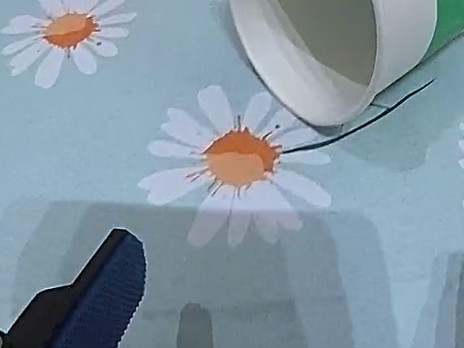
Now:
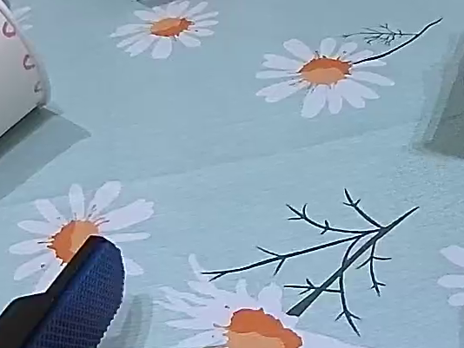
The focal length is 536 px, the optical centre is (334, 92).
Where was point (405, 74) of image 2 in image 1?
[349, 188]
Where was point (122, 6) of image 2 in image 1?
out of view
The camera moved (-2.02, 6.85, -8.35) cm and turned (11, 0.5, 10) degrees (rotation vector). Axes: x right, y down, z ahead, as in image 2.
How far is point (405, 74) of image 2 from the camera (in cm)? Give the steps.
Match in image 1: (349, 188)
Lens distortion: small
With the camera's turn undone = (349, 188) rotated by (-11, -0.5, -10) degrees = (372, 295)
Parallax in y = 295 - 74 = 221 px
Pixels from centre = 295 - 92 = 203 px
Depth = (focal length * move down - pixels from centre * move ahead) / parallax = (536 * 6.85 - 203 * (-8.35)) / 221 = (3671.6 - (-1695.05)) / 221 = 5366.65 / 221 = 24.3 cm
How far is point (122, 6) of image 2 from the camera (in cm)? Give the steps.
Match in image 1: out of view, so can't triangulate
Depth by eye ≈ 31.0 cm
